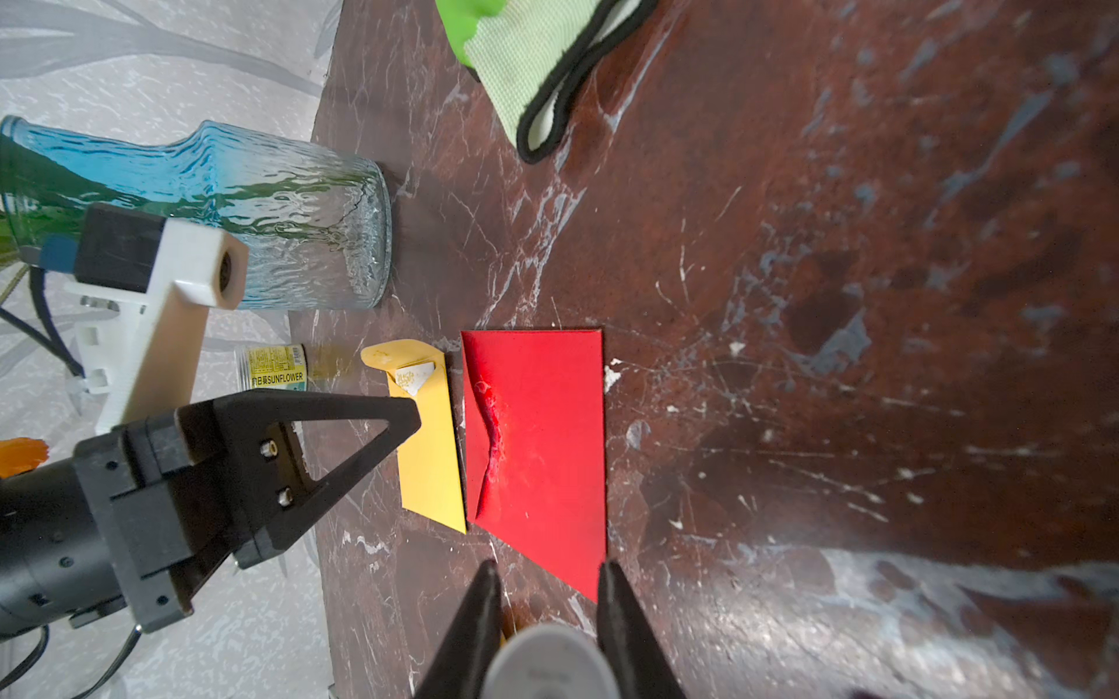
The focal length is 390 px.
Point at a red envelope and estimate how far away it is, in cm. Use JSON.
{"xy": [534, 374], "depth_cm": 19.2}
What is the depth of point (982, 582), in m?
0.084
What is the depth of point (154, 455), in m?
0.137
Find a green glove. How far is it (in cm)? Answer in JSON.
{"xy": [534, 45], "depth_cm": 16.7}
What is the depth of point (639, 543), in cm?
15.2
